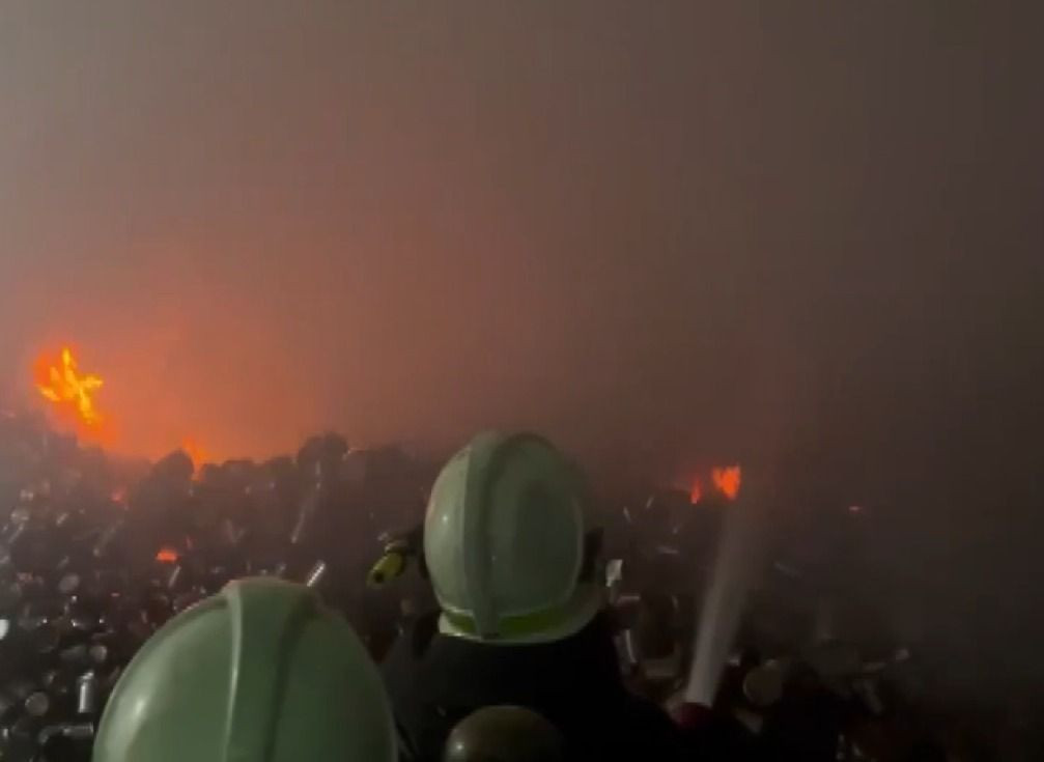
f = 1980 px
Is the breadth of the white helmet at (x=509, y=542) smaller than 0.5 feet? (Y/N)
N
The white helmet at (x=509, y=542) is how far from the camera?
approx. 8.5 feet
